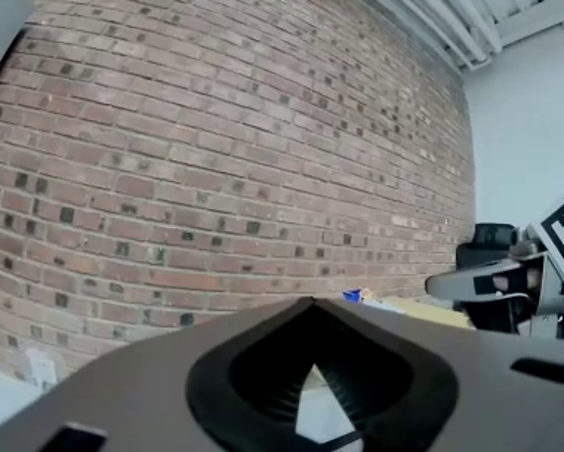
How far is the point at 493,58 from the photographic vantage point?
1111mm

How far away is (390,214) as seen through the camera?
3.131ft

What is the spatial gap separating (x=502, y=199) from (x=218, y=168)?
76.16 inches

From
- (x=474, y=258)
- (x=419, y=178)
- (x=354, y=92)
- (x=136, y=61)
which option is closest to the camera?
(x=136, y=61)

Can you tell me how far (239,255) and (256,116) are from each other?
18.12 inches

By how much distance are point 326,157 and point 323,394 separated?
38.29 inches

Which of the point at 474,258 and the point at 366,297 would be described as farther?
the point at 474,258

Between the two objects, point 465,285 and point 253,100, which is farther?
point 253,100

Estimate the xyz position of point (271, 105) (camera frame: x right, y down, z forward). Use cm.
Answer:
(-4.4, -41.9, 71.4)

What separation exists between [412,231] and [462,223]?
0.64 metres

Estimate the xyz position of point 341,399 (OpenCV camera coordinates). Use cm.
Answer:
(2.4, 7.8, 8.6)

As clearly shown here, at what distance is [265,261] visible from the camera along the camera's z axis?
0.73 metres

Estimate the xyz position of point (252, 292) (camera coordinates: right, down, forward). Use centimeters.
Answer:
(-9.6, 21.3, 71.5)

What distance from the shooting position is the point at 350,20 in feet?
2.80

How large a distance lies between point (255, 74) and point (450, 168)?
4.437 feet

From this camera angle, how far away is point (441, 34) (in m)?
1.02

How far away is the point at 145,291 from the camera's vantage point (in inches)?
23.36

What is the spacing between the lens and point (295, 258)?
2.529 feet

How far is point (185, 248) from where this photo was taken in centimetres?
63.5

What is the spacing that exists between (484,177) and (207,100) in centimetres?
199.1

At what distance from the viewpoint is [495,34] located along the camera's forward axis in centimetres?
89.9

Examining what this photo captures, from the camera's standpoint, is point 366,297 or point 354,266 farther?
point 354,266

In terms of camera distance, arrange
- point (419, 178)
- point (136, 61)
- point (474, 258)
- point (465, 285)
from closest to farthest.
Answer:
1. point (465, 285)
2. point (136, 61)
3. point (419, 178)
4. point (474, 258)
